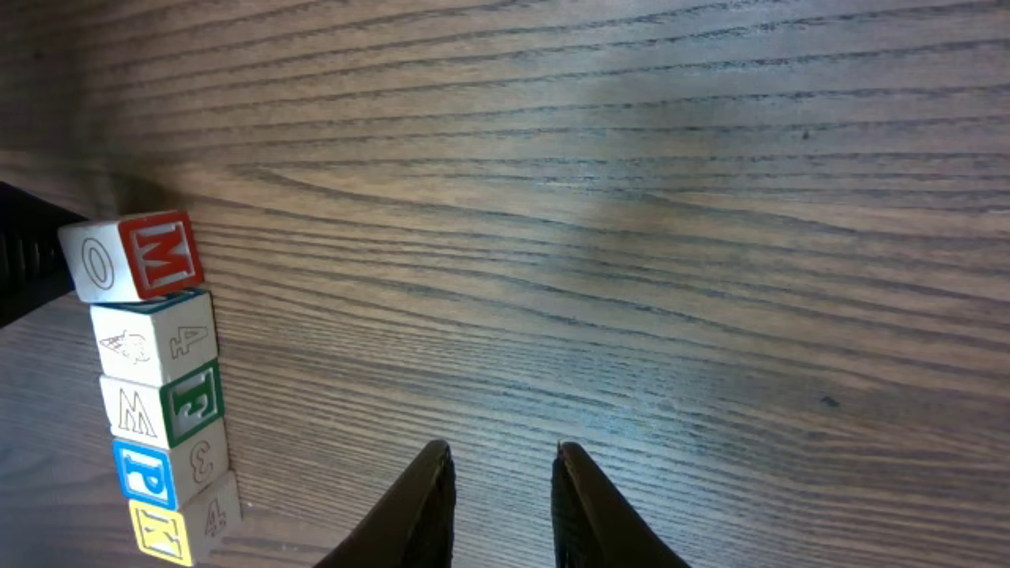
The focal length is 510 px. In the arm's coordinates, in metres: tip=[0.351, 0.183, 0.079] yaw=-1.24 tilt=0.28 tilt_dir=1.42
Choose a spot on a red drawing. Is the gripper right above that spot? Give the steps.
Red drawing: at (155, 235)
Where the gripper would land: (564, 313)
Offset right in the image ≈ -0.153 m
Offset up in the image ≈ 0.020 m
Image right, in the arm's axes = (cos(yaw), sin(yaw)) = (cos(-1.24), sin(-1.24)) = (0.325, -0.946)
Image up, in the arm's axes = (-sin(yaw), cos(yaw)) = (0.946, 0.325)
Move = offset right × image right + offset up × image up = -0.153 × (0.325, -0.946) + 0.020 × (0.946, 0.325) = (-0.031, 0.151) m
Goal = tip + move = (0.351, 0.183) + (-0.031, 0.151) = (0.320, 0.334) m
Length of the move = √((-0.031)² + 0.151²) = 0.154 m
Lined up (within 0.02 m)? 0.154 ≥ 0.02, so no
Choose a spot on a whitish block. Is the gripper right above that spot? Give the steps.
Whitish block: at (180, 535)
Where the gripper would land: (564, 313)
Offset right in the image ≈ -0.158 m
Offset up in the image ≈ -0.111 m
Image right, in the arm's axes = (cos(yaw), sin(yaw)) = (cos(-1.24), sin(-1.24)) = (0.325, -0.946)
Image up, in the arm's axes = (-sin(yaw), cos(yaw)) = (0.946, 0.325)
Move = offset right × image right + offset up × image up = -0.158 × (0.325, -0.946) + (-0.111) × (0.946, 0.325) = (-0.156, 0.113) m
Goal = tip + move = (0.351, 0.183) + (-0.156, 0.113) = (0.195, 0.296) m
Length of the move = √((-0.156)² + 0.113²) = 0.193 m
Lined up (within 0.02 m)? 0.193 ≥ 0.02, so no
